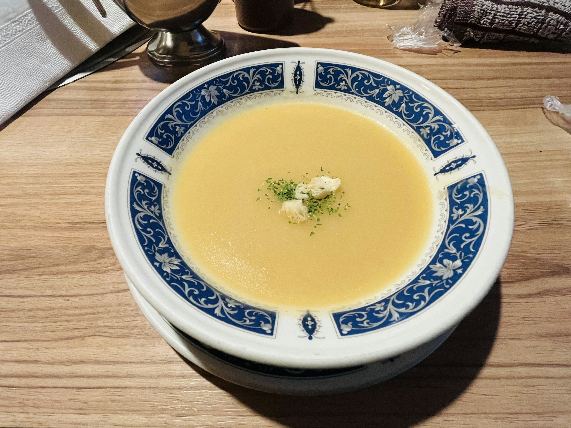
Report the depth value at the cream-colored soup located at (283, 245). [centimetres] ~26 cm.
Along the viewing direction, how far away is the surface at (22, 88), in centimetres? ~34 cm.
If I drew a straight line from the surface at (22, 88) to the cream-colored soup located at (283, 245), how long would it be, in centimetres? ~25 cm.
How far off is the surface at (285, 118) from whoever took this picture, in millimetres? ~323 mm.
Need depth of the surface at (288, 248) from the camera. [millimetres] ~255 mm.
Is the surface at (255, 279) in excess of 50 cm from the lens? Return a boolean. False
